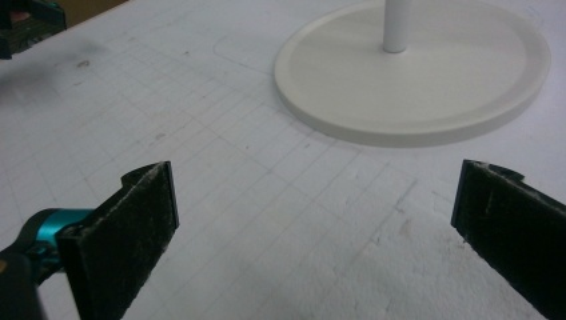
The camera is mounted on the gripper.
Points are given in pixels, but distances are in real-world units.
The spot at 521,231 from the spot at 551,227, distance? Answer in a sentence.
The spot at 521,231 and the spot at 551,227 are 0.007 m apart.

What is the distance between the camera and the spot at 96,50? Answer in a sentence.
Relative to the camera, the spot at 96,50 sits at a depth of 0.408 m.

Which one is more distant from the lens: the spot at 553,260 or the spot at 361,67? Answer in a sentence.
Comparing how far the spot at 553,260 and the spot at 361,67 are from the camera, the farther is the spot at 361,67.

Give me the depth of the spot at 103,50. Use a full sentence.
The distance between the camera and the spot at 103,50 comes out to 0.403 m.

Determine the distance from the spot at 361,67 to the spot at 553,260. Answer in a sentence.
The segment joining the spot at 361,67 and the spot at 553,260 has a length of 0.199 m.

